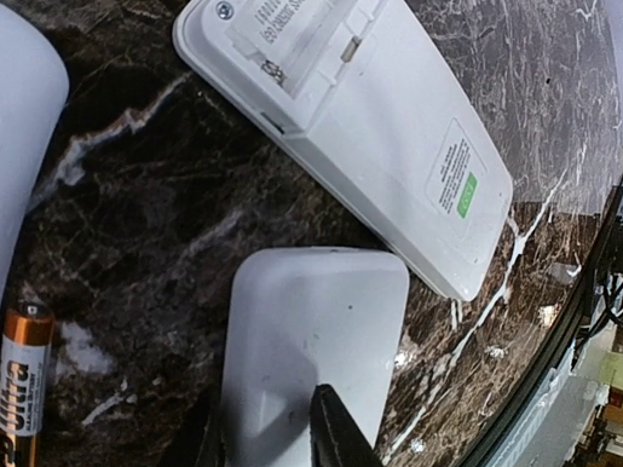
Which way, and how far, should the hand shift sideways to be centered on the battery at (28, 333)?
4.5 centimeters to the left

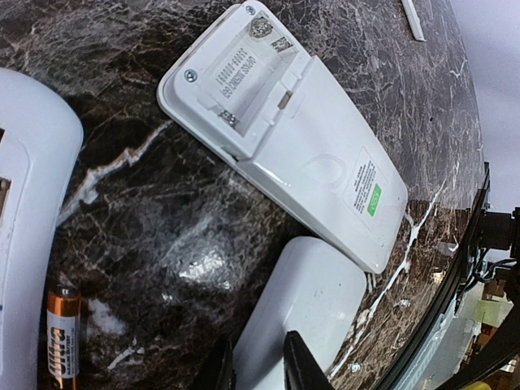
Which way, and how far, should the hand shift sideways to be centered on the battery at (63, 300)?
5.3 centimeters to the left

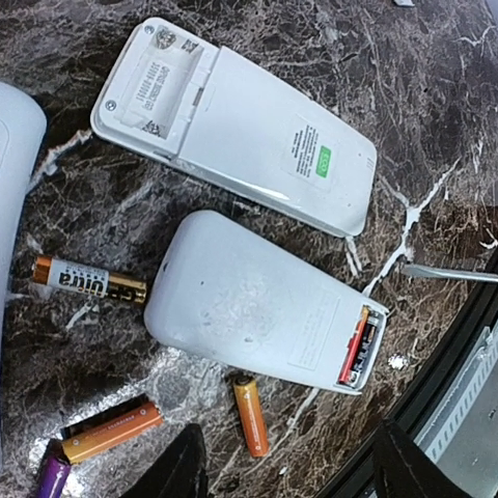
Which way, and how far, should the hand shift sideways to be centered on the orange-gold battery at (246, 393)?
1.9 centimeters to the left

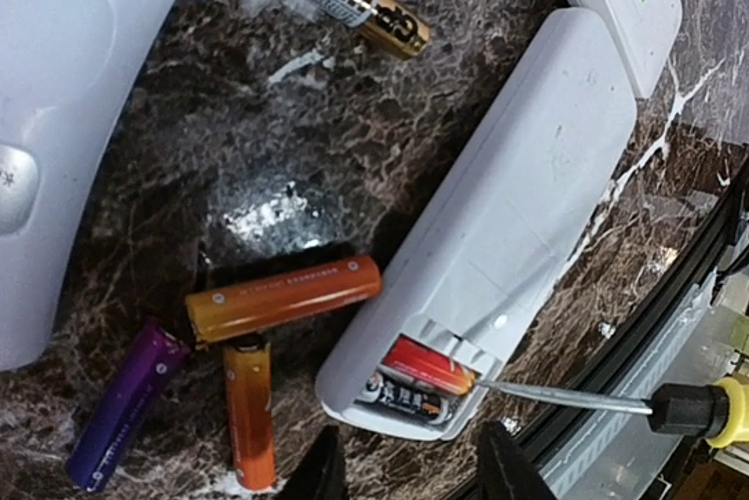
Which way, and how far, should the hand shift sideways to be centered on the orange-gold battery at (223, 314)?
3.6 centimeters to the left

